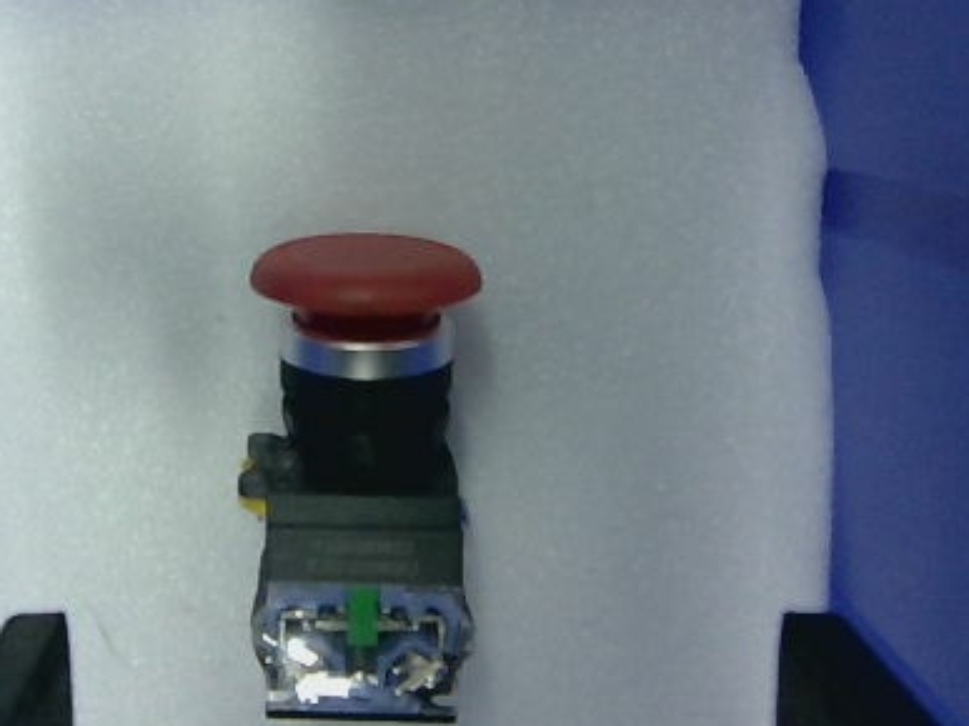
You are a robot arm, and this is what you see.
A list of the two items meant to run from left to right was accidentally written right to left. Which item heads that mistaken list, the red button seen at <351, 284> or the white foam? the white foam
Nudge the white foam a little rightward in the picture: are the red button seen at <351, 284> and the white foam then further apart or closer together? further apart
